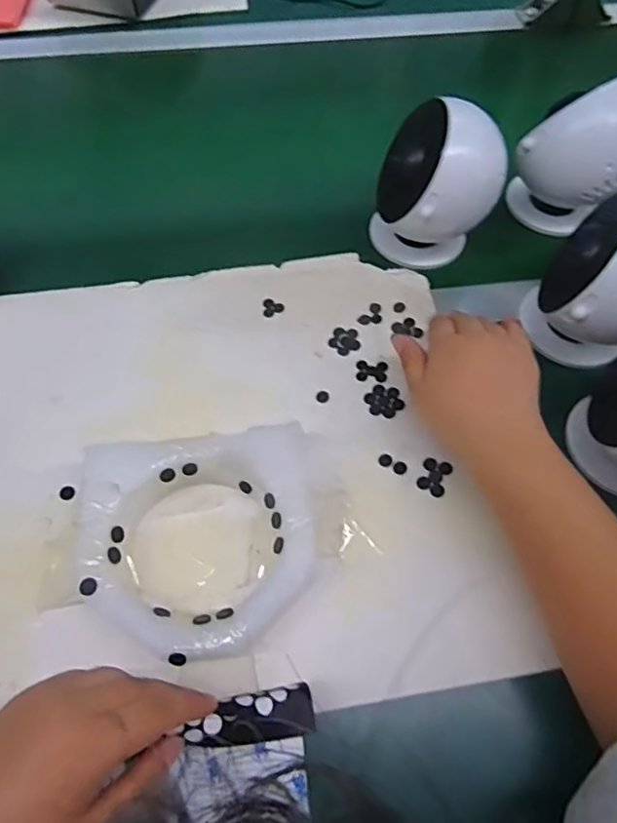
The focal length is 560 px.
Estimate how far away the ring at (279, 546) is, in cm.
36.0
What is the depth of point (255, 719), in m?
0.30
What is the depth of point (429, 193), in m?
0.43
